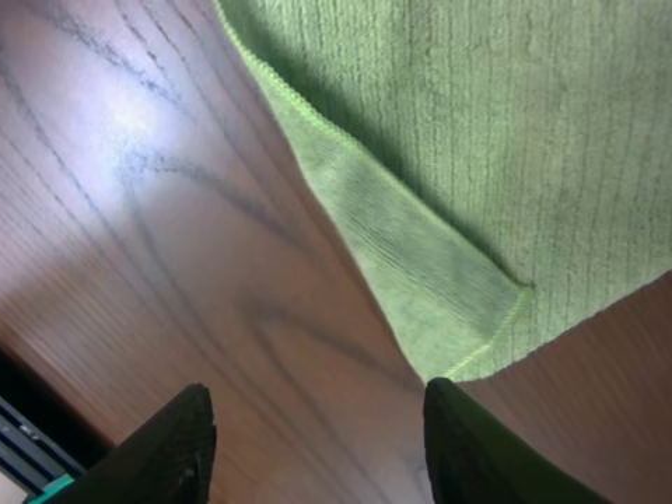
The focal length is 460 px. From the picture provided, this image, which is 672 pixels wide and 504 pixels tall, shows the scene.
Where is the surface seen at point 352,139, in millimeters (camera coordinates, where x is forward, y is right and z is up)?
(192, 7, 47)

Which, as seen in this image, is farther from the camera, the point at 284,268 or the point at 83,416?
the point at 83,416

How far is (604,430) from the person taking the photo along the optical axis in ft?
0.861

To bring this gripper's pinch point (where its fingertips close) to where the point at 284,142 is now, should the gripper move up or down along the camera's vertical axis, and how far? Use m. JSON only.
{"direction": "up", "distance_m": 0.085}

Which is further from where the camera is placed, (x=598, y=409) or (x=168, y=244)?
(x=598, y=409)

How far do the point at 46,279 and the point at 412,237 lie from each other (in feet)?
0.675

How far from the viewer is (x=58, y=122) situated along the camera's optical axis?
8.32 inches

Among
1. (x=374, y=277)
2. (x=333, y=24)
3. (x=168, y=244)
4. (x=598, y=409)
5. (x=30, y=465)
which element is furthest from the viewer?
(x=30, y=465)

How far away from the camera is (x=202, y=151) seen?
21.2 cm

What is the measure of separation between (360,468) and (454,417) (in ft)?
0.789

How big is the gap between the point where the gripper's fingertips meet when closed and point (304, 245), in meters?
0.139

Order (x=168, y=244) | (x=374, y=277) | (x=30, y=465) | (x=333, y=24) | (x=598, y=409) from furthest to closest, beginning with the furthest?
(x=30, y=465)
(x=598, y=409)
(x=168, y=244)
(x=374, y=277)
(x=333, y=24)

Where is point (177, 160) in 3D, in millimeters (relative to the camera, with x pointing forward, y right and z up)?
(215, -77, 44)

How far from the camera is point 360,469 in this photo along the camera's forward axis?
11.43 inches

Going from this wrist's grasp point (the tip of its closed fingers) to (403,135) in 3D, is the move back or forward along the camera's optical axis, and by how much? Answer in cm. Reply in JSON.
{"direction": "forward", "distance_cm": 10.5}

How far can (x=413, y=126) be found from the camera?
0.199 metres

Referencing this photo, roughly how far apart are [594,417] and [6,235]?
13.46 inches

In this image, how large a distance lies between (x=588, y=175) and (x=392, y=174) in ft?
0.279

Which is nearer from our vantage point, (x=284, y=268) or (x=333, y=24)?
(x=333, y=24)

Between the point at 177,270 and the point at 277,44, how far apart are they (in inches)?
4.97

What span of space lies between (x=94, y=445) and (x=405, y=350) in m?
0.230

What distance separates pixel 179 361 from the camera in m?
0.266

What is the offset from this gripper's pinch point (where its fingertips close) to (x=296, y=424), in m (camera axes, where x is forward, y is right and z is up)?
(0.184, -0.019, -0.072)

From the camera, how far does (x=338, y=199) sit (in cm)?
19.9

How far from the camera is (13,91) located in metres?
0.206

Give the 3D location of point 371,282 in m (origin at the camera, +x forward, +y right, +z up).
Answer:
(0.211, 0.016, -0.014)

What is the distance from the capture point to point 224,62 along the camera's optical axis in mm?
195
